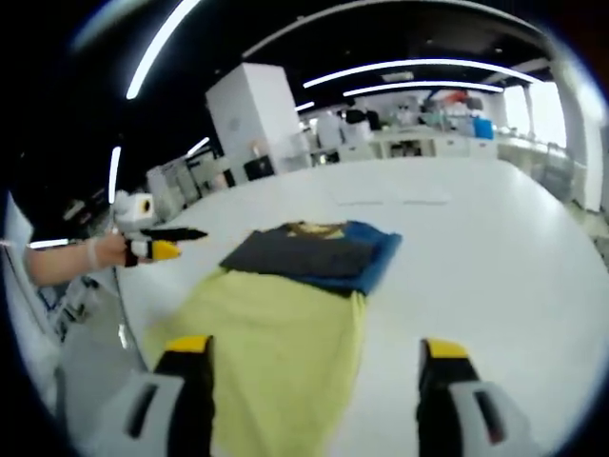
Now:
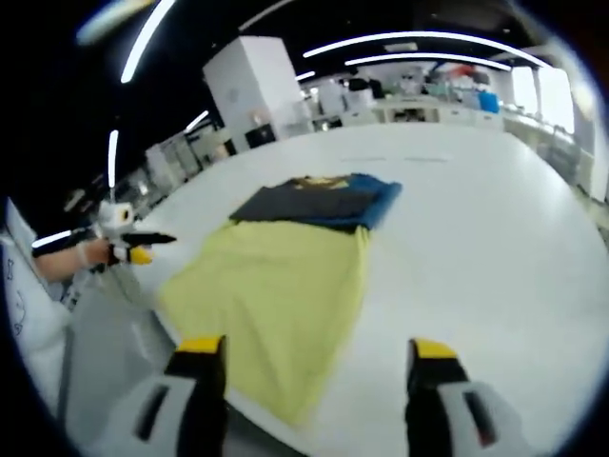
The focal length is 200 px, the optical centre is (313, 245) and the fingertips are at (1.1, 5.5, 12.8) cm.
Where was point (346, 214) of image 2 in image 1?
[341, 274]
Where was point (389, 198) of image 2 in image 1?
[388, 253]
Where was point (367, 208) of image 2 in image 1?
[364, 267]
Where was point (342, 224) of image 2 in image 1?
[336, 286]
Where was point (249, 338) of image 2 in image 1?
[237, 404]
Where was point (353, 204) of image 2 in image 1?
[349, 262]
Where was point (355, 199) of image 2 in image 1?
[351, 256]
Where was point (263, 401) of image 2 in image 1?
out of view
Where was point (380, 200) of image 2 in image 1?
[378, 256]
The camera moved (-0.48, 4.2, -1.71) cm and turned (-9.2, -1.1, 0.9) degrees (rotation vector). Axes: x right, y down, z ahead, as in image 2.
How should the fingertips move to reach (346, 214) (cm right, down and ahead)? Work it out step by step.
Same point in image 1: (341, 274)
Lens distortion: small
Without the rotation = (341, 274) rotated by (9.2, 1.1, -0.9) degrees = (345, 241)
Parallax in y = 241 - 214 = 27 px
Pixels from centre = 241 - 245 = -4 px
Depth = (focal length * move down - pixels from centre * move ahead) / parallax = (200 * 4.2 - (-4) * (-1.71)) / 27 = (840 - 6.84) / 27 = 833.16 / 27 = 30.9 cm
Right of the camera ~ 5.3 cm
Down from the camera ~ -4.9 cm
Offset = (right, down, depth) - fingertips = (5.3, -4.9, 30.9) - (1.1, 5.5, 12.8) = (4.2, -10.4, 18.1) cm
Between the fingers? no
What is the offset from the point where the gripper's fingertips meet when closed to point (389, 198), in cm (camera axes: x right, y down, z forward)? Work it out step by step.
Same point in image 1: (388, 253)
Lens distortion: too large to triangulate
Depth by eye ~ 30.6 cm
Right of the camera ~ 12.6 cm
Down from the camera ~ -7.8 cm
Offset = (right, down, depth) - fingertips = (12.6, -7.8, 30.6) - (1.1, 5.5, 12.8) = (11.5, -13.3, 17.8) cm
Between the fingers? no
